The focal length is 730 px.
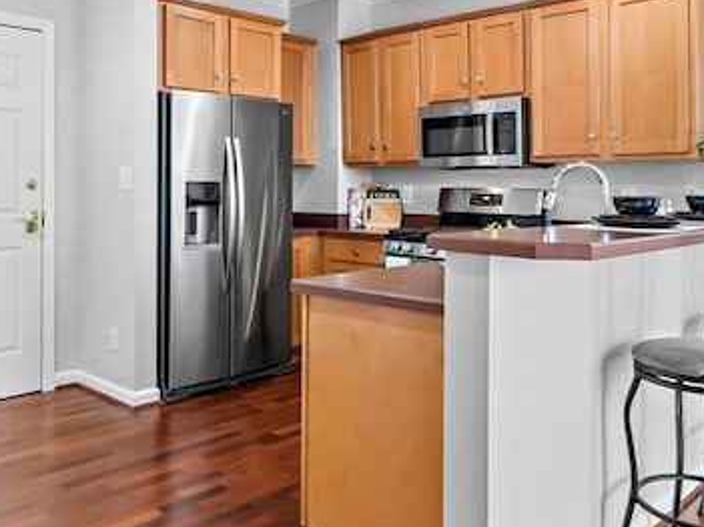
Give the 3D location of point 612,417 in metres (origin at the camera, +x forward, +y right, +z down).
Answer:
(2.30, 0.79, 0.47)

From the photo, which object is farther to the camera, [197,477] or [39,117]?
[39,117]

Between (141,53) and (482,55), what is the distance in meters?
2.01

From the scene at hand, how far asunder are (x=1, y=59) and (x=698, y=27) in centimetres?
357

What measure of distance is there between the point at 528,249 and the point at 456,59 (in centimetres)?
316

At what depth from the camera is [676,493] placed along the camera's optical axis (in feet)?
7.91

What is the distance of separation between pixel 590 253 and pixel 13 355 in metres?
3.39

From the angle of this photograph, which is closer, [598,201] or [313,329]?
[313,329]

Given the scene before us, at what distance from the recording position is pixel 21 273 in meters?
3.97

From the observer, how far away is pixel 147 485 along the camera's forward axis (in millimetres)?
2826

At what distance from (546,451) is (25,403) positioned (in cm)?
297

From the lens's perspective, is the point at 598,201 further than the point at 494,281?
Yes

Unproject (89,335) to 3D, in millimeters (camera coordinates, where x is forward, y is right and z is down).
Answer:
(4171, -1519, 415)

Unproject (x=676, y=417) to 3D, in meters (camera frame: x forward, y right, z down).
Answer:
(2.48, 1.06, 0.50)

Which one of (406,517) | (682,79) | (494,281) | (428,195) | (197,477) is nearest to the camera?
(494,281)

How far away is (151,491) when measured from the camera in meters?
2.77

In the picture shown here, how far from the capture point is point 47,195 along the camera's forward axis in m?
4.04

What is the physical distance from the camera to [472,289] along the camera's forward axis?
68.3 inches

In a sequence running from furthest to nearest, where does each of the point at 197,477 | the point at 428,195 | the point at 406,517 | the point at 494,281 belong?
the point at 428,195
the point at 197,477
the point at 406,517
the point at 494,281

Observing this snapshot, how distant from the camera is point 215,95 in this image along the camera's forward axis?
403cm

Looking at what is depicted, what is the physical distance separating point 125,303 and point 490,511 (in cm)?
266

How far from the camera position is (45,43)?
3.96m

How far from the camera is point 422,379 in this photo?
1.96m
